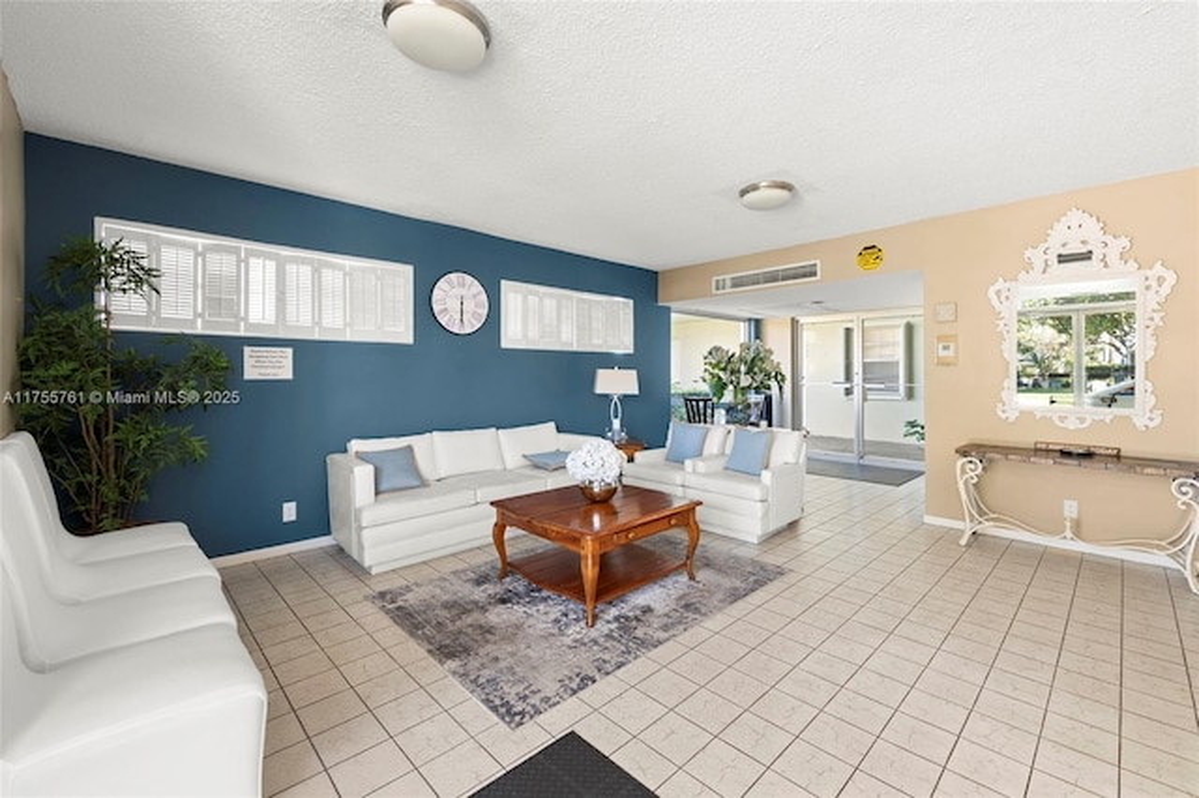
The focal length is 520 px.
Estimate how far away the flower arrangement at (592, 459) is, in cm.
330.3
